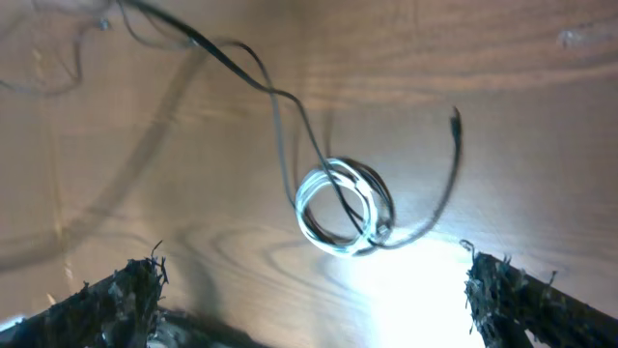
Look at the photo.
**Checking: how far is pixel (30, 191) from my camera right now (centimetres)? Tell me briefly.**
Roughly 80 cm from the viewpoint.

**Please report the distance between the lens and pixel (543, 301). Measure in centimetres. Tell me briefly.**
Looks like 7 cm.

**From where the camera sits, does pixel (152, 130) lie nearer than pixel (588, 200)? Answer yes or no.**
no

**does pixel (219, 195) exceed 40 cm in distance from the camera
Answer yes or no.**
yes

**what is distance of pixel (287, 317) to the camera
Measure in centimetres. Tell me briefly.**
Approximately 49 cm.

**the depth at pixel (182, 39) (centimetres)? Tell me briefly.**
I'd estimate 53 cm.

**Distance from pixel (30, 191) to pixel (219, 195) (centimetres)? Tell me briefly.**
About 62 cm, straight-line.

